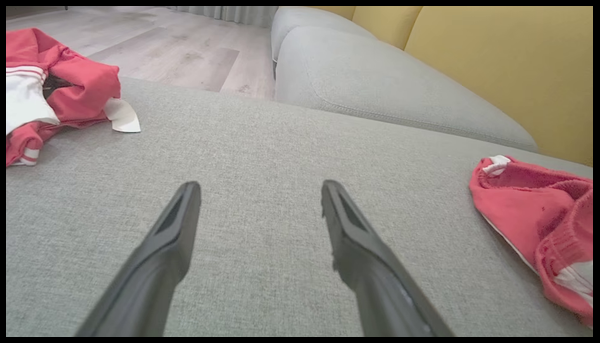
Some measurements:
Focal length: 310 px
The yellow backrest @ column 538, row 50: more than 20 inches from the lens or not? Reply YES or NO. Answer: YES
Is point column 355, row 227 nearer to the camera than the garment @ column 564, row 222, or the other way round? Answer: point column 355, row 227
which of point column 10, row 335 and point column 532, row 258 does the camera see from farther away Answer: point column 532, row 258
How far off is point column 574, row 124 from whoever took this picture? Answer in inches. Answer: approx. 28.9 inches
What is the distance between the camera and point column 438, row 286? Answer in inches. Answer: approx. 8.6 inches
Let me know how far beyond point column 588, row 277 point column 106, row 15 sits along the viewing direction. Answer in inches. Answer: approx. 85.5 inches
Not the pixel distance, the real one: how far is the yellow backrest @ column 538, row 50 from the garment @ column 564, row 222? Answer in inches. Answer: approx. 33.2 inches
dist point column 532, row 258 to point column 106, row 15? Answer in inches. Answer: approx. 122.8 inches
